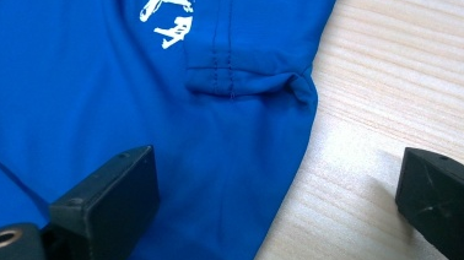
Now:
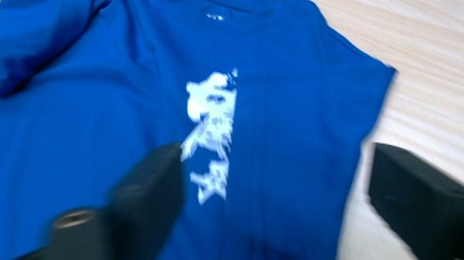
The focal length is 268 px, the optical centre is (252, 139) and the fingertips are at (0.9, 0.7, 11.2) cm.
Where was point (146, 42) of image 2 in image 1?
out of view
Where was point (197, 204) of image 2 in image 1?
[160, 49]
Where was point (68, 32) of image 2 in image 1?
out of view
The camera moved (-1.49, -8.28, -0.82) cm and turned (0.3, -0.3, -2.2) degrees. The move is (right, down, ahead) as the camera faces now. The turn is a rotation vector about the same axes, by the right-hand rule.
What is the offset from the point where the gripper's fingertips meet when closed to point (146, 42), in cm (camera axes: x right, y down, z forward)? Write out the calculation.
Match in image 1: out of view, so can't triangulate
Depth by eye ≈ 20.7 cm
Right of the camera = (x - centre x) * depth / focal length = (146 - 252) * 20.7 / 268 = -8.2 cm
Down from the camera = (y - centre y) * depth / focal length = (42 - 139) * 20.7 / 268 = -7.5 cm
From the fingertips = (right, down, depth) - fingertips = (-8.2, -7.5, 20.7) - (0.9, 0.7, 11.2) = (-9.1, -8.2, 9.5) cm
Between the fingers? no
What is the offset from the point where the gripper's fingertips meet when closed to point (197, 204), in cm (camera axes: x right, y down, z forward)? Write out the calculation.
Match in image 1: (160, 49)
Lens distortion: small
Corrected for the turn = (160, 49) rotated by (-0.3, 0.3, 2.2) degrees = (165, 47)
Parallax in y = 47 - 204 = -157 px
Pixels from centre = 47 - 139 = -92 px
Depth = (focal length * move down - pixels from centre * move ahead) / parallax = (268 * (-8.28) - (-92) * (-0.82)) / (-157) = (-2219.04 - 75.44) / (-157) = -2294.48 / (-157) = 14.6 cm
Right of the camera = (x - centre x) * depth / focal length = (197 - 252) * 14.6 / 268 = -3.0 cm
Down from the camera = (y - centre y) * depth / focal length = (204 - 139) * 14.6 / 268 = 3.5 cm
From the fingertips = (right, down, depth) - fingertips = (-3.0, 3.5, 14.6) - (0.9, 0.7, 11.2) = (-3.9, 2.8, 3.4) cm
Between the fingers? no
